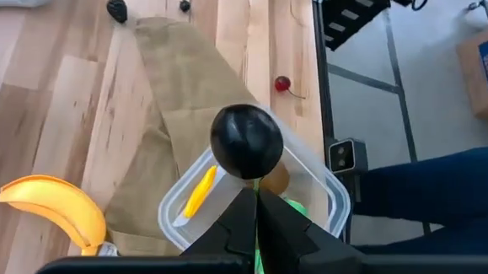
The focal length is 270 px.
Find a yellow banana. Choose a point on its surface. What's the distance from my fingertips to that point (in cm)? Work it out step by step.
Where the fingertips would meet: pixel (260, 201), depth ≈ 11.0 cm
Yellow banana: pixel (40, 194), depth ≈ 23.5 cm
Ahead = object depth - fingertip depth = 23.5 - 11.0 = 12.5 cm
Right of the fingertips ≈ -17.9 cm
Down from the fingertips ≈ 1.6 cm
Total distance = sqrt(ahead^2 + right^2 + down^2) = sqrt(12.5^2 + (-17.9)^2 + 1.6^2) = 21.9 cm
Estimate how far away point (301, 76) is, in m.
0.449
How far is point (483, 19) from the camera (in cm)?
330.0
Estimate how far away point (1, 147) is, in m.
0.257
